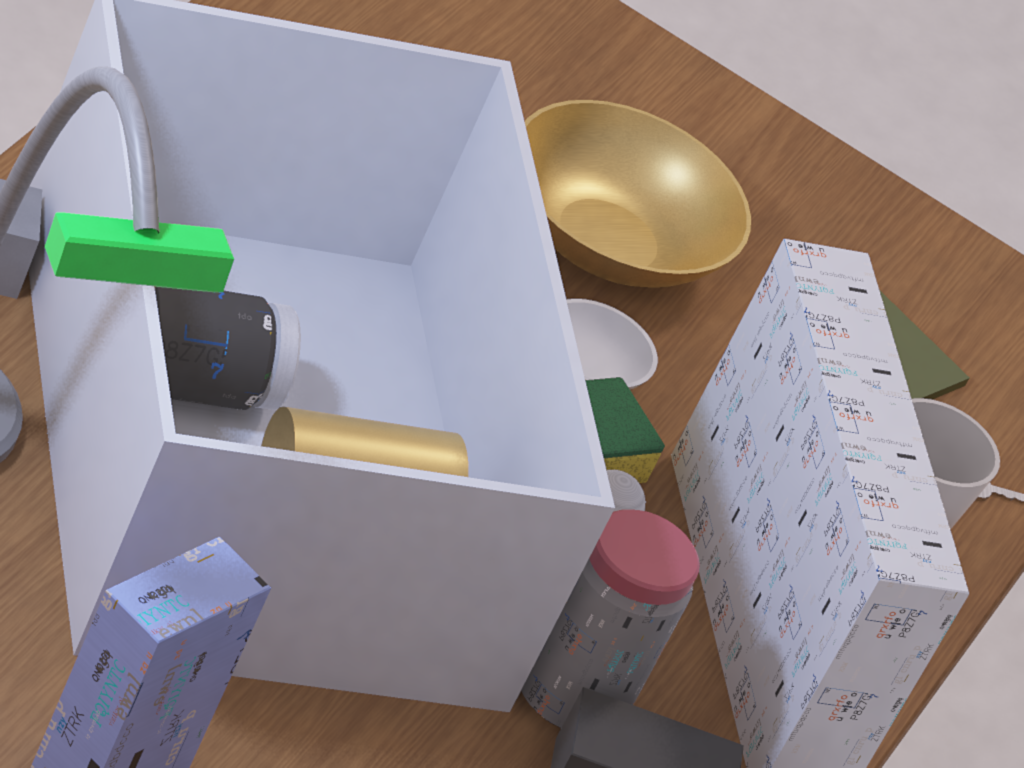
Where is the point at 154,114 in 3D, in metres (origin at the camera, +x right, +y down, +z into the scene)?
(-0.215, -0.162, 2.825)

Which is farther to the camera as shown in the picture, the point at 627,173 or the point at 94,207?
the point at 627,173

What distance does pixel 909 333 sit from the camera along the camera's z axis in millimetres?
3068

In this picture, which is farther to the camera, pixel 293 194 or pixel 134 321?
pixel 293 194

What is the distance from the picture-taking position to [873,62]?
4.464m

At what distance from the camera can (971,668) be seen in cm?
387.1

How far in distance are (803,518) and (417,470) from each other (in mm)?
269

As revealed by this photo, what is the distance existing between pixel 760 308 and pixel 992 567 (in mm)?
256

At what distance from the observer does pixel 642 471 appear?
2863mm

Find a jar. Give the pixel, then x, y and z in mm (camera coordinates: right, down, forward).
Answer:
(228,348), at (-165, -21, 2736)

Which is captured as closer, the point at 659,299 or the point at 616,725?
the point at 616,725

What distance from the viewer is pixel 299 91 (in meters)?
2.829

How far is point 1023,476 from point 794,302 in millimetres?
321

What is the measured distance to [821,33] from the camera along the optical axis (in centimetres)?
446.9

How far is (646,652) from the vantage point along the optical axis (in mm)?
2648

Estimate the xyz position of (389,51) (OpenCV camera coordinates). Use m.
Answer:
(-0.074, -0.200, 2.818)

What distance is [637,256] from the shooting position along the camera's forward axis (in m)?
3.031

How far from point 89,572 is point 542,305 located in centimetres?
31.7
